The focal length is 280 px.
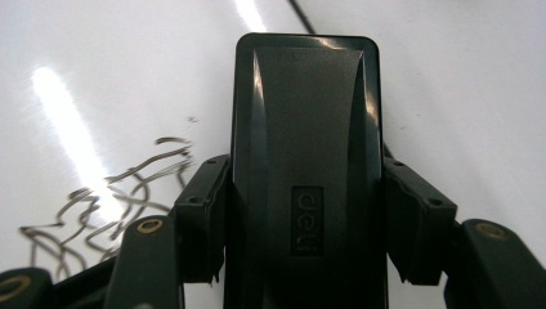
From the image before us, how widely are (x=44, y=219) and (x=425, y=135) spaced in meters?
0.164

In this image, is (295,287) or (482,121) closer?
(295,287)

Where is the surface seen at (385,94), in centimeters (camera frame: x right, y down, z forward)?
(5.4, -2.8, 13.3)

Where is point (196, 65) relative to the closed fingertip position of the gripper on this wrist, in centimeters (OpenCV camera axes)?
(-4.2, -4.5, 0.8)

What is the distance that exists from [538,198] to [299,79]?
14.1 cm

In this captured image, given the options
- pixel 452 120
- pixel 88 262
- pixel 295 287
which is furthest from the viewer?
pixel 452 120

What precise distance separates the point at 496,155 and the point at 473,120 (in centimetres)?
2.0

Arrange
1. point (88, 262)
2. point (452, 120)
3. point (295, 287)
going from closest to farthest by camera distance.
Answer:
point (295, 287)
point (88, 262)
point (452, 120)

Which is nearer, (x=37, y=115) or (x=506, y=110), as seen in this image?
(x=37, y=115)

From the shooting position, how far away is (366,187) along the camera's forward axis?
7.8 cm

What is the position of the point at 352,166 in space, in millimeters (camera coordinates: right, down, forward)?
(22, 4, 79)

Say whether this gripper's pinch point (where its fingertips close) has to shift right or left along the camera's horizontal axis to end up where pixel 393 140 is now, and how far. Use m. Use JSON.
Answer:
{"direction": "right", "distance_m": 0.047}

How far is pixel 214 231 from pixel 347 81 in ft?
0.183

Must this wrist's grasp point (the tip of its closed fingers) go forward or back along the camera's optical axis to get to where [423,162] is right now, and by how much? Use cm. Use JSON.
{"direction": "forward", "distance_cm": 1.8}

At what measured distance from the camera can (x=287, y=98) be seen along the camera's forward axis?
8.1cm

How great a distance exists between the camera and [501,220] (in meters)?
0.132

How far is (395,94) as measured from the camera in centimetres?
13.4

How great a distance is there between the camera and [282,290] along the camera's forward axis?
74 mm

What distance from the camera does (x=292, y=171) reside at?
0.078 m

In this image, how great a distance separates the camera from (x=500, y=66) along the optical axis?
0.475 ft

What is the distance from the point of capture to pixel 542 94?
14.6cm

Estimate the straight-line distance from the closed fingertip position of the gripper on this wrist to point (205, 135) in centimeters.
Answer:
3.9

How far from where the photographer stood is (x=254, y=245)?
76 millimetres

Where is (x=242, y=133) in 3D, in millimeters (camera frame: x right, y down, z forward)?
(-9, -6, 80)

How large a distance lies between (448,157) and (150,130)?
0.445ft

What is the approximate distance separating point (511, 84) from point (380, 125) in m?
0.115

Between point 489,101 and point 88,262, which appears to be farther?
point 489,101
